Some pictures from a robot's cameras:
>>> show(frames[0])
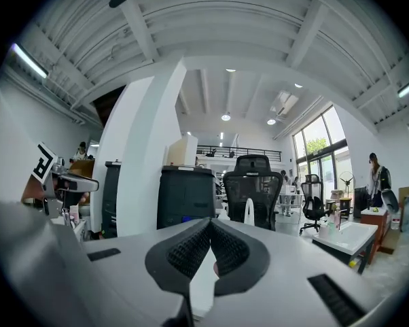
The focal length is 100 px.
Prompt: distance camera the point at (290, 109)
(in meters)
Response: 4.48 metres

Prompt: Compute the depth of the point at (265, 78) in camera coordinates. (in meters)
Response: 3.57 metres

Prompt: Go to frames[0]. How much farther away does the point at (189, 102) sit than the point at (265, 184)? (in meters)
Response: 5.18 metres

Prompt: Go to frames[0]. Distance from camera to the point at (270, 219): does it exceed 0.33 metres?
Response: Yes

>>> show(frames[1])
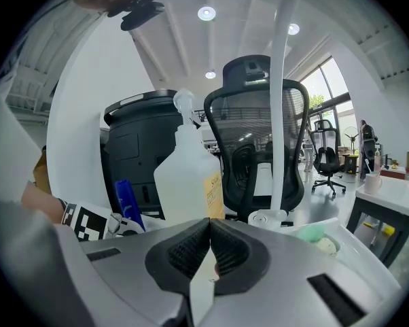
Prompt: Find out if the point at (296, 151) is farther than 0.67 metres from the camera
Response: No

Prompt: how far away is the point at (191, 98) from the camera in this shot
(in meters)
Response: 0.13 metres

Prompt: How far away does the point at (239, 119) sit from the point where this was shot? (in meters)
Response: 0.46 metres

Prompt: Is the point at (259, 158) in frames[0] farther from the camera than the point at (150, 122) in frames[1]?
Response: Yes

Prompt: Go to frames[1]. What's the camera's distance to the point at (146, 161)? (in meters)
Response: 0.46 metres

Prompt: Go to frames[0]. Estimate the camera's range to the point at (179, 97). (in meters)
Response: 5.54 metres

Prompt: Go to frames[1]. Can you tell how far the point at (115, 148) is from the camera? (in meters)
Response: 0.46 metres

